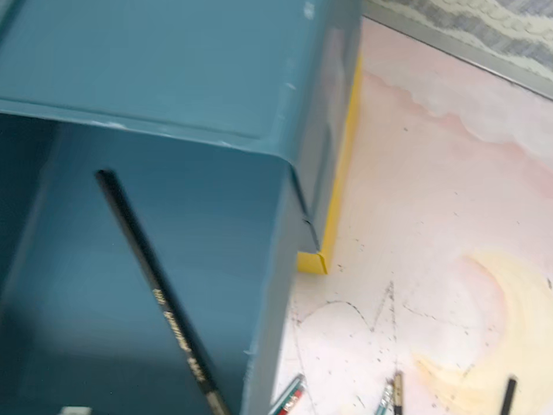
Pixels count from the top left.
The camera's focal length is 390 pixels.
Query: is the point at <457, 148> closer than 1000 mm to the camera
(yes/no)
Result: yes
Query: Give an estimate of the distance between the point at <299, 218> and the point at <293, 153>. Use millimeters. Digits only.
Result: 48
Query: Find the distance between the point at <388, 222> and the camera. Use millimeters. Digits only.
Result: 397
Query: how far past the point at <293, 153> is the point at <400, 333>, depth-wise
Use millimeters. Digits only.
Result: 165
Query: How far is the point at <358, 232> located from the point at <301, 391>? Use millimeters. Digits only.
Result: 156
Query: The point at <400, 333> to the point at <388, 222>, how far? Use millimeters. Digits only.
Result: 107
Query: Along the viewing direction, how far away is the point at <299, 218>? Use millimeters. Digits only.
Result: 227
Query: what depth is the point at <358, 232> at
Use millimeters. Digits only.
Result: 401
